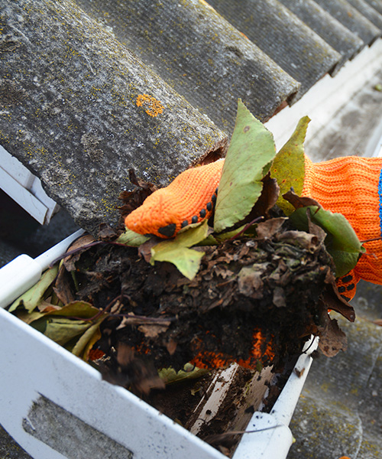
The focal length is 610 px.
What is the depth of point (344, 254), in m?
0.384
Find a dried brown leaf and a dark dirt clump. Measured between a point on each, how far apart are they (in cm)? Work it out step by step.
Dried brown leaf: at (336, 298), depth ~ 39.7 cm
Dark dirt clump: at (211, 305), depth ~ 34.8 cm
Offset in the image plane ~ 8.3 cm
Depth offset = 39.7 - 34.8 = 4.9 cm
Straight-line distance = sqrt(offset in the image plane**2 + depth offset**2) = sqrt(8.3**2 + 4.9**2) = 9.6 cm
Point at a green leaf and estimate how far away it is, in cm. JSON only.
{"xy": [243, 169], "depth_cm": 37.1}
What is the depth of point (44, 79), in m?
0.436
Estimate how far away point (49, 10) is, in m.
0.463
